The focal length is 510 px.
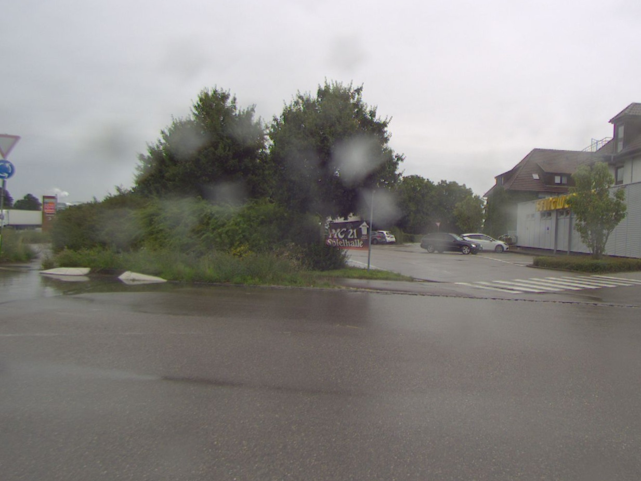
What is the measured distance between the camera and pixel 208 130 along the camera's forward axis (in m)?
20.3

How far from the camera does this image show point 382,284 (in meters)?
12.9

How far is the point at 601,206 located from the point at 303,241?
38.7ft

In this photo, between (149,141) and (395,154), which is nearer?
(395,154)

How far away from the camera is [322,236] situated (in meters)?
17.9

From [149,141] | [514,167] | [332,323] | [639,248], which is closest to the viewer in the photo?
[332,323]

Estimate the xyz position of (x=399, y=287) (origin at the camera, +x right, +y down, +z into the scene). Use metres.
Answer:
(1.92, 1.09, 12.27)

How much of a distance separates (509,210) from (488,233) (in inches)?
424

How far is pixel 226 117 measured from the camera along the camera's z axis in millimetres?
20237

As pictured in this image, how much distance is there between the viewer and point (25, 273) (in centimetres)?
1752

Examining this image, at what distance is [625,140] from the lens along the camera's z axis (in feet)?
103

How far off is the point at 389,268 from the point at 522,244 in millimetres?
29023

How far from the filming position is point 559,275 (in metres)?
15.9

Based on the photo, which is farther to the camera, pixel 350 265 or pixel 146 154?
pixel 146 154

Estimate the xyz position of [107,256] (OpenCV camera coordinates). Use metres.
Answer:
(-5.68, 0.39, 14.37)

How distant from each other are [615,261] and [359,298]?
10.4m

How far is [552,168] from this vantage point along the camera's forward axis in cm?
5848

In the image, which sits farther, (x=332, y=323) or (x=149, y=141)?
(x=149, y=141)

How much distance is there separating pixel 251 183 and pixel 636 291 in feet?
47.1

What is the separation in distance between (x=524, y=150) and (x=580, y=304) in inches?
2363

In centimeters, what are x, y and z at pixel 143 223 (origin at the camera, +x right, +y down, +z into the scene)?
(-662, -64, 2007)

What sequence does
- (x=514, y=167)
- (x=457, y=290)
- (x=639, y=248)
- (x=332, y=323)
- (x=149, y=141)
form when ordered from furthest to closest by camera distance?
1. (x=514, y=167)
2. (x=149, y=141)
3. (x=639, y=248)
4. (x=332, y=323)
5. (x=457, y=290)

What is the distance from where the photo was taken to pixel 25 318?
24.2ft
